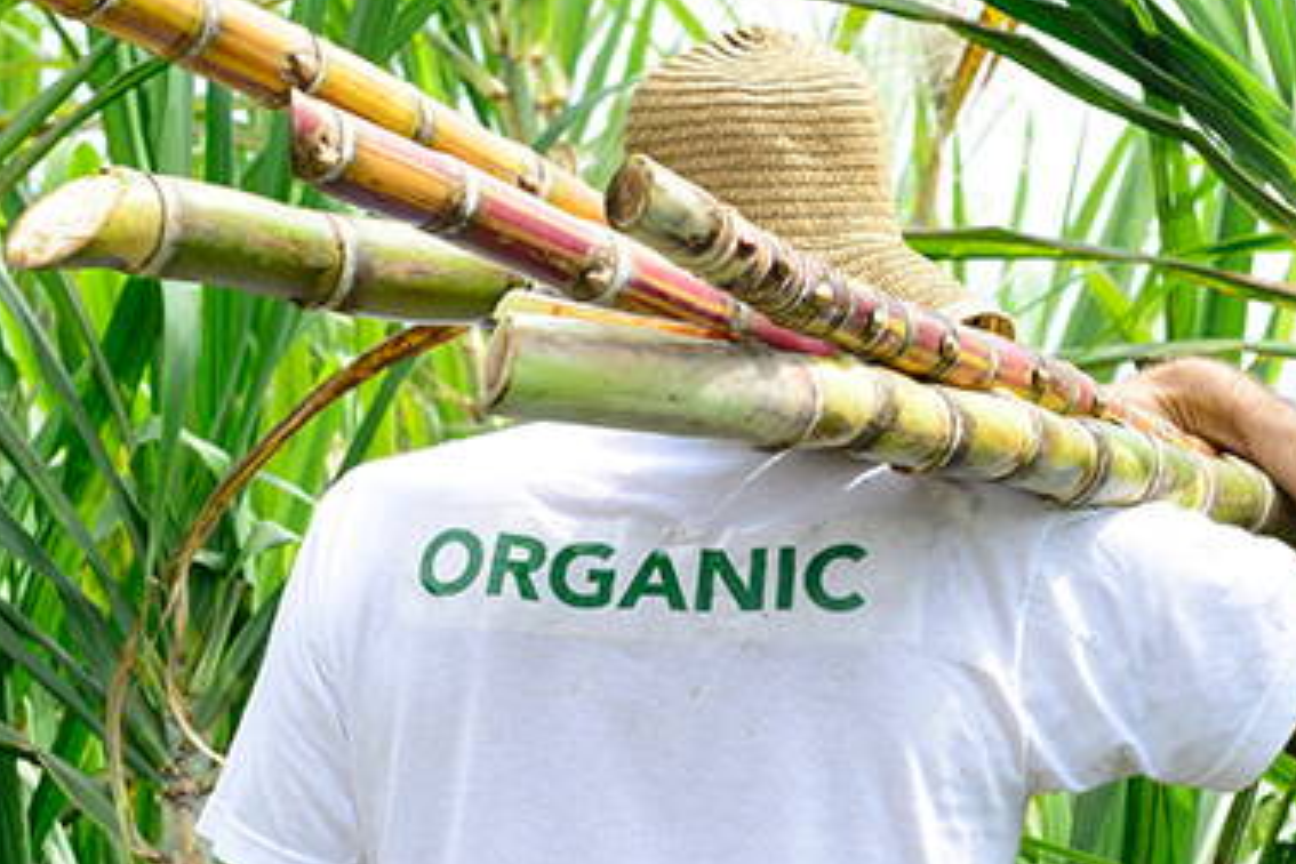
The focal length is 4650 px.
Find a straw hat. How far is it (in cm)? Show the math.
Pixel: (790, 156)
Edge pixels: (673, 56), (1006, 327)
Size in the image = sqrt((1006 - 673)^2 + (327 - 56)^2) = 429 px
Physical size: about 25.2 cm
Distance from the camera = focal length * physical size / size in the image = 4650 * 25.2 / 429 = 273.1 cm
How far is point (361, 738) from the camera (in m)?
2.88
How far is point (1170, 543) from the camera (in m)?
2.73
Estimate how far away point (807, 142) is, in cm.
272.6
